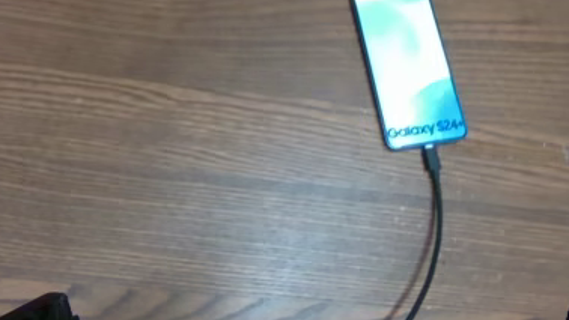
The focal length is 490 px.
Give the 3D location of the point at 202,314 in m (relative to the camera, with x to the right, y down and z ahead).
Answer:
(-0.059, 0.112, 0.359)

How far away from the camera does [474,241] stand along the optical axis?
0.399m

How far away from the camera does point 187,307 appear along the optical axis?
0.359 metres

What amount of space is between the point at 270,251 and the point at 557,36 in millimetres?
351

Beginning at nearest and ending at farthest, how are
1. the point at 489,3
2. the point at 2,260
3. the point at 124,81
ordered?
the point at 2,260 < the point at 124,81 < the point at 489,3

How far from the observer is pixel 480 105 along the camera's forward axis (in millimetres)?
433

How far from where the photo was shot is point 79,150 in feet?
1.243

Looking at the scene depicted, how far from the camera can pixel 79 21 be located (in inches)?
15.99

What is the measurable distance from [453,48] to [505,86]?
0.194ft

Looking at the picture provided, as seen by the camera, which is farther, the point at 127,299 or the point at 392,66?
the point at 392,66

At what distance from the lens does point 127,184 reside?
377mm

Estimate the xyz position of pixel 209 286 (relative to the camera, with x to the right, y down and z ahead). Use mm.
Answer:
(-54, 93, 365)

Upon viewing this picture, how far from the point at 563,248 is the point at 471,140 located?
0.121 meters

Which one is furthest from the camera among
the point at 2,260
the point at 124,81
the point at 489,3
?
the point at 489,3

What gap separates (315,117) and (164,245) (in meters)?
0.156

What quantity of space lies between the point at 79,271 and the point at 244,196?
129mm

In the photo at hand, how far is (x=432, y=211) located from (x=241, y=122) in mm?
174

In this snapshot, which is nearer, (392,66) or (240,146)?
(240,146)

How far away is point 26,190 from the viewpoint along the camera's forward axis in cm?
36.7

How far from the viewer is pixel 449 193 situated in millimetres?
407

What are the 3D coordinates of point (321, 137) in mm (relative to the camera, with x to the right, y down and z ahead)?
(31, -19, 405)

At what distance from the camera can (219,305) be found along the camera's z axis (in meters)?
0.362
